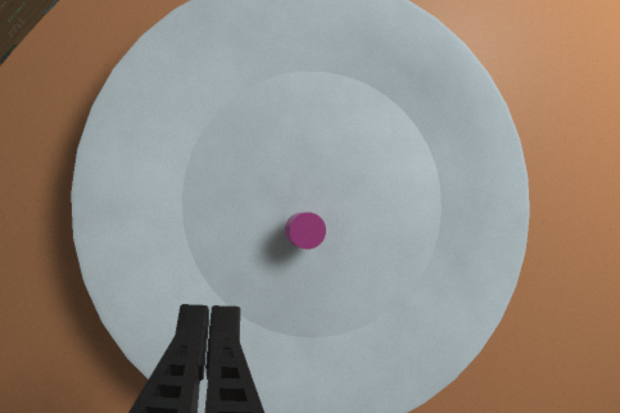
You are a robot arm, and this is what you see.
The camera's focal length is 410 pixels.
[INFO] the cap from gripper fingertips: 9.4 centimeters.
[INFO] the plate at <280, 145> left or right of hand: Right.
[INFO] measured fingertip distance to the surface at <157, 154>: 11.5 centimeters.
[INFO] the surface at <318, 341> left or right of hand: Right.
